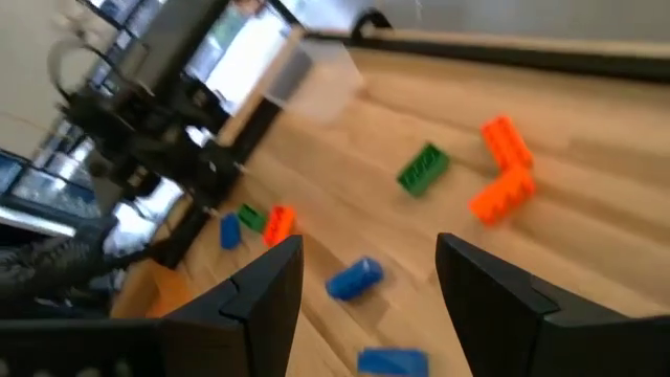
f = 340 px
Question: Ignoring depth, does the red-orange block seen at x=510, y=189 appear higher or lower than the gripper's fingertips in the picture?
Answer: higher

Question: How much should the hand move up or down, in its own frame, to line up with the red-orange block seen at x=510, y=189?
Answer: down by 0.059 m

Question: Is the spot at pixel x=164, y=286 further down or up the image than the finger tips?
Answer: down

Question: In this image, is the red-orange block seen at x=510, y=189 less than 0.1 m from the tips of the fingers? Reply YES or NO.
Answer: NO

